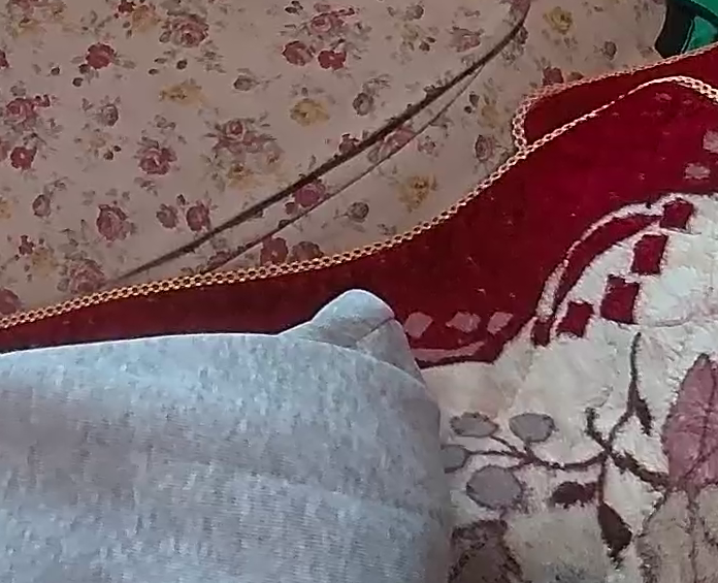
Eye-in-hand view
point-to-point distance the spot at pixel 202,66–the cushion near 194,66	7 mm
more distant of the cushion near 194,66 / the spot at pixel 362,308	the cushion near 194,66
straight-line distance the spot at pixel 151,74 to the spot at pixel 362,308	348 mm
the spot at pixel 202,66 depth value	482 mm
